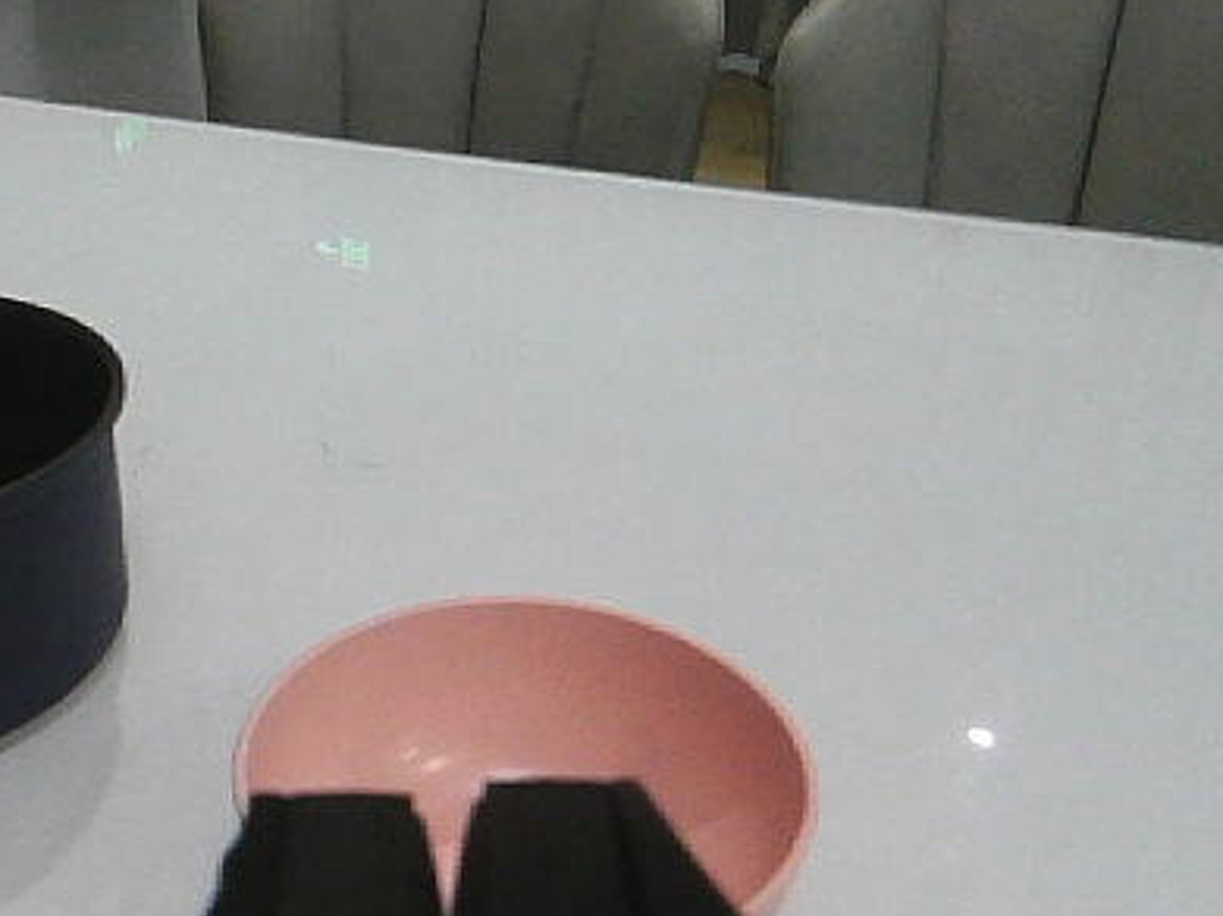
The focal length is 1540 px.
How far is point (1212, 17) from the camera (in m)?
1.16
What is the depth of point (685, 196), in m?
0.90
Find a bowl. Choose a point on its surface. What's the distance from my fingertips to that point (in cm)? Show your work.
Where the fingertips would meet: pixel (450, 905), depth ≈ 11.7 cm
Bowl: pixel (431, 704), depth ≈ 41.3 cm
Ahead = object depth - fingertip depth = 41.3 - 11.7 = 29.6 cm
Right of the fingertips ≈ 0.2 cm
Down from the fingertips ≈ 2.8 cm
Straight-line distance = √(ahead² + right² + down²) = √(29.6² + 0.2² + 2.8²) = 29.7 cm
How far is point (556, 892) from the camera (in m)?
0.10
